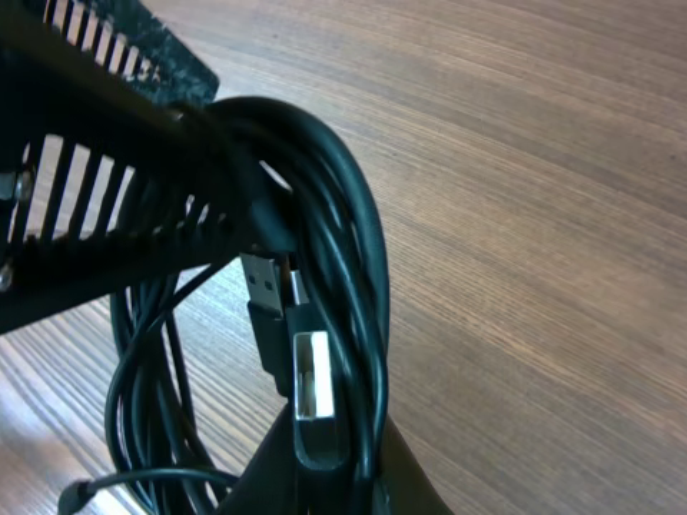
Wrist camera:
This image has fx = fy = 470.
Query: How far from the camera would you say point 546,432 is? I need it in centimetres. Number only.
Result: 31
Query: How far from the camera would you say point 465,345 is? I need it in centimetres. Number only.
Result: 34
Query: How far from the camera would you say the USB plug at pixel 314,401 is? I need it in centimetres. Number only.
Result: 8
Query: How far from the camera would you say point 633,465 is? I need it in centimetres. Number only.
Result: 29
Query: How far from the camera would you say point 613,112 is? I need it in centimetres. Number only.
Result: 37
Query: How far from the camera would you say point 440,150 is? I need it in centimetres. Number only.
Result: 39
